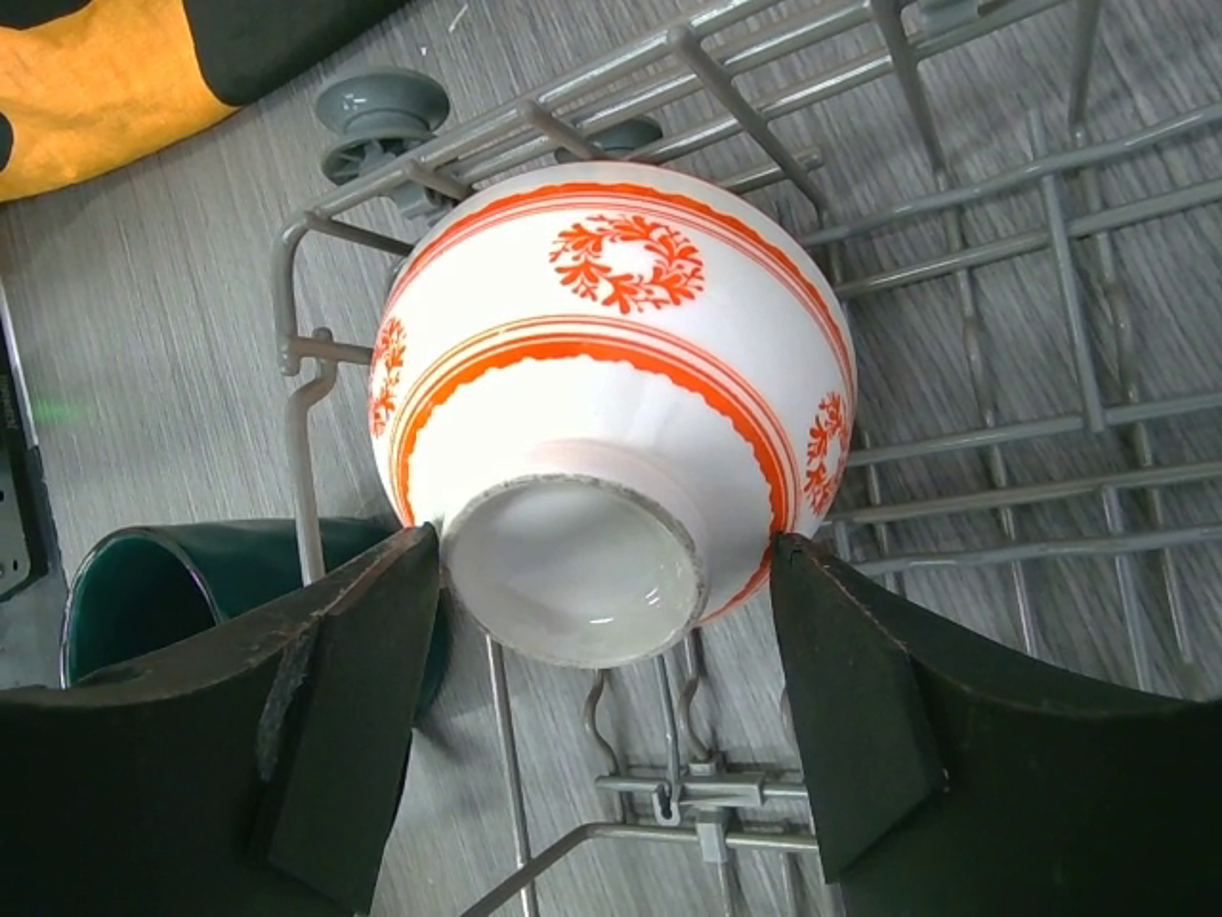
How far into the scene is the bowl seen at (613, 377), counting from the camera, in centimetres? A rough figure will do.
13 cm.
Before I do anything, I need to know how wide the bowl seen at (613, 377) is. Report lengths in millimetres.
92 mm.
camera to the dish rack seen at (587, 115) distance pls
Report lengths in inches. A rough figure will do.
5 in.
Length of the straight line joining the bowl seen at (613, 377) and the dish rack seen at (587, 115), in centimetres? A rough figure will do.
5 cm.
